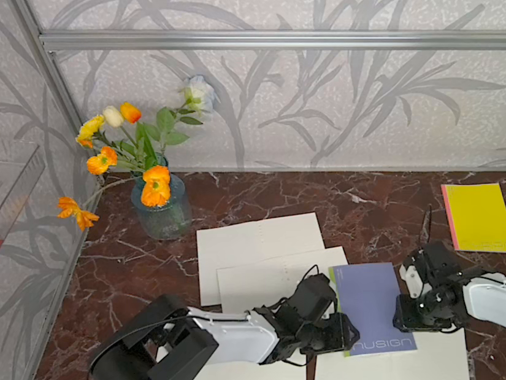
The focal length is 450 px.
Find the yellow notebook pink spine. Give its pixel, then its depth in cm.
(480, 220), 111.9 cm
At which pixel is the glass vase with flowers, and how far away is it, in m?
(126, 147), 0.959 m
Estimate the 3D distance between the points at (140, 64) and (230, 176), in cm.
35.6
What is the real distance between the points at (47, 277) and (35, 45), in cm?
50.7
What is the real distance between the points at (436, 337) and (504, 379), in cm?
14.3
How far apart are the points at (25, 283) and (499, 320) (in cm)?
91.1
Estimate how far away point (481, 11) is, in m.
0.94
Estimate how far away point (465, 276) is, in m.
0.70
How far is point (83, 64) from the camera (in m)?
1.02
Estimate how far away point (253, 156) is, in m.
1.24
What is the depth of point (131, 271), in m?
1.03
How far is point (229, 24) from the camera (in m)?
0.96
